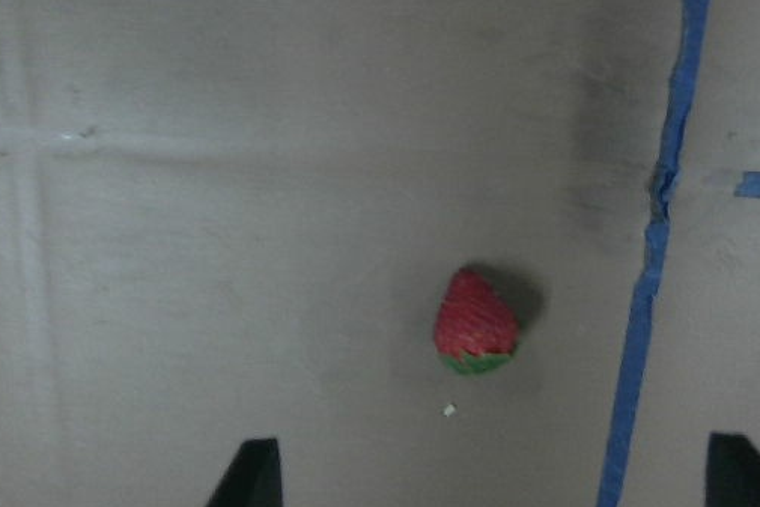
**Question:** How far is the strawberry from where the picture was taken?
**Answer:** Roughly 0.227 m.

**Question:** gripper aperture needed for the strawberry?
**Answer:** Roughly 0.029 m.

